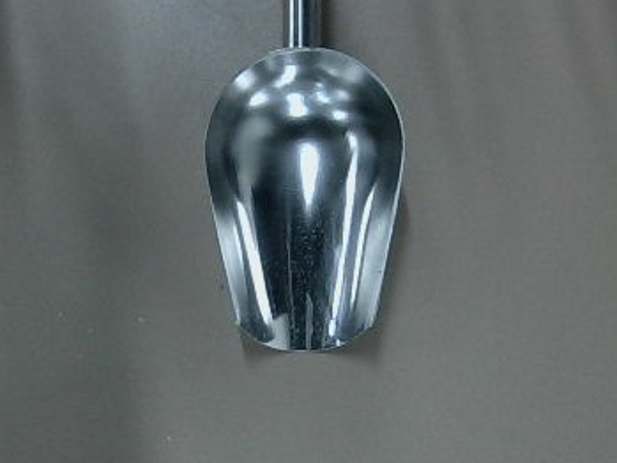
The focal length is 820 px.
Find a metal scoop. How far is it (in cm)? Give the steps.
Position in the image: (304, 145)
Edge pixels: (214, 111), (396, 111)
Size in pixels = 396 - 214 = 182 px
True size ~ 8.8 cm
Depth = focal length * true size / size in pixels = 820 * 8.8 / 182 = 39.6 cm
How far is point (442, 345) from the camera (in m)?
0.418
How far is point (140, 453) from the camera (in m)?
0.423
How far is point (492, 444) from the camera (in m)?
0.411
